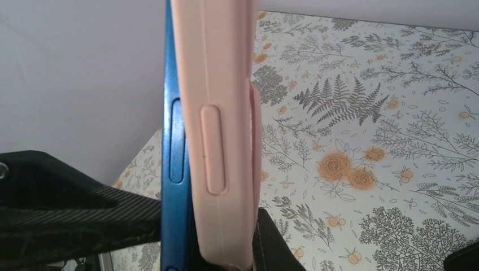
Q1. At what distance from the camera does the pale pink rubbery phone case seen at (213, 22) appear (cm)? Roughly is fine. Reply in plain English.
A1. The distance between the lens and the pale pink rubbery phone case seen at (213, 22) is 4 centimetres.

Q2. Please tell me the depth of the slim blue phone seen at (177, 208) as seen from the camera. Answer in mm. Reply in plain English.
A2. The slim blue phone seen at (177, 208) lies at roughly 52 millimetres from the camera.

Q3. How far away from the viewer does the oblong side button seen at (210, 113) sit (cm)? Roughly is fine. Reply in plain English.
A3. From the lens, the oblong side button seen at (210, 113) is about 4 centimetres away.

